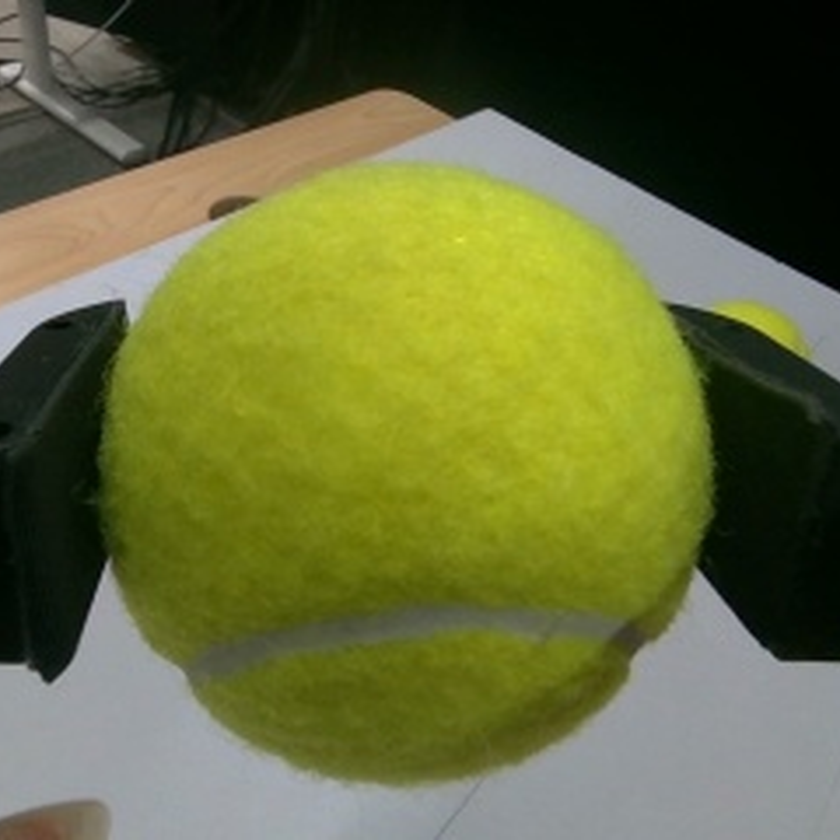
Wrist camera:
### Quick one: is the fuzzy yellow-green tennis ball at (404, 460) under 3.1 cm wide?
A. No
B. Yes
A. No

### In this picture, how far from the camera is the fuzzy yellow-green tennis ball at (404, 460)?
A. 2.6 cm
B. 1.3 cm
C. 5.2 cm
D. 10.3 cm
C. 5.2 cm

